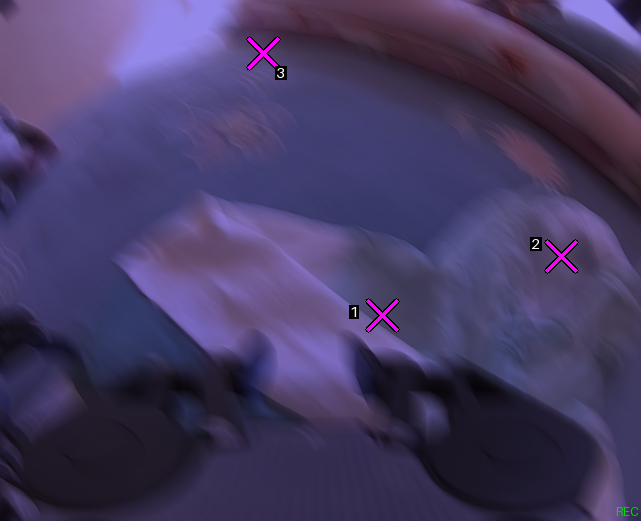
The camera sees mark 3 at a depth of 62.0 cm.
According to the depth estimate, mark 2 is 21.8 cm from the camera.
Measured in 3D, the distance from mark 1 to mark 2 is 20.1 cm.
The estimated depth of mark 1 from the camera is 22.2 cm.
